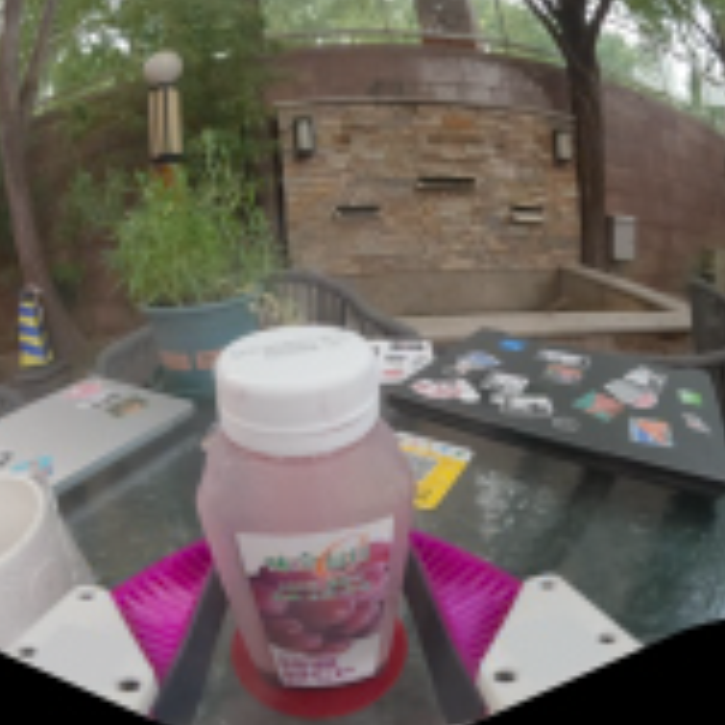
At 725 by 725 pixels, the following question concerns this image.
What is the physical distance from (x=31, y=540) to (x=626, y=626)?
0.978 feet

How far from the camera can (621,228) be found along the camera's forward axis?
3.167 m

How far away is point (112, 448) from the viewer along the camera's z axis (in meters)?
0.327

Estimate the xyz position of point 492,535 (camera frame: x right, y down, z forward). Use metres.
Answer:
(0.089, 0.114, 0.254)

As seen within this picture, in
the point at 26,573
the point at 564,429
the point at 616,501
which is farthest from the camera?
the point at 564,429

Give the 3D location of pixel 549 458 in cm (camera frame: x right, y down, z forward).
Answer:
(16.3, 8.1, 32.9)

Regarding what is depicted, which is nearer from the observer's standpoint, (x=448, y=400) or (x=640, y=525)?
(x=640, y=525)

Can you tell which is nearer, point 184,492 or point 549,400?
point 184,492

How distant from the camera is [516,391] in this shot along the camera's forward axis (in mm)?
407

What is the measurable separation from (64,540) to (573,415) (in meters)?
0.395

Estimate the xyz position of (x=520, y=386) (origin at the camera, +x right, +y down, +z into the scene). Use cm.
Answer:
(16.6, 2.4, 41.7)

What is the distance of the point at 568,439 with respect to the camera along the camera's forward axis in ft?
1.052

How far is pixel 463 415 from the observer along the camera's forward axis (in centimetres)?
37.5

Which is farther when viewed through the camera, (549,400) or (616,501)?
(549,400)

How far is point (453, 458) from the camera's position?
1.119 ft

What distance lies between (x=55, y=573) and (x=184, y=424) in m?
0.281

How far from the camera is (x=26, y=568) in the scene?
110mm

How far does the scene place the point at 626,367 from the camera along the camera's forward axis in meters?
0.437

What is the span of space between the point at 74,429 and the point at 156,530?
0.186 meters

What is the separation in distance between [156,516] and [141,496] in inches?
1.19

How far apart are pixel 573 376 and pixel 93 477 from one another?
1.623 ft

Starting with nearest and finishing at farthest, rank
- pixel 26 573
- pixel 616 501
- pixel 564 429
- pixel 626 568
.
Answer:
pixel 26 573 → pixel 626 568 → pixel 616 501 → pixel 564 429

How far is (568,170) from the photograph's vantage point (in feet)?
9.642
